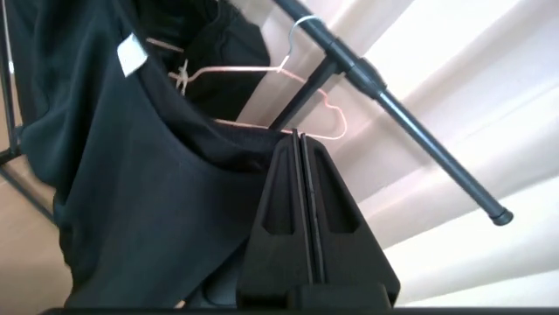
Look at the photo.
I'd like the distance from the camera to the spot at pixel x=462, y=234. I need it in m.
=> ~0.618 metres
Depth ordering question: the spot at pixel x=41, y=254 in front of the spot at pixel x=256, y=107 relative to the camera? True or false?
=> false
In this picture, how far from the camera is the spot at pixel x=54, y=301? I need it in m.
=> ~0.953 metres
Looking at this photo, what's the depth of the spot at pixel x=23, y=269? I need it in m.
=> ~0.954 metres
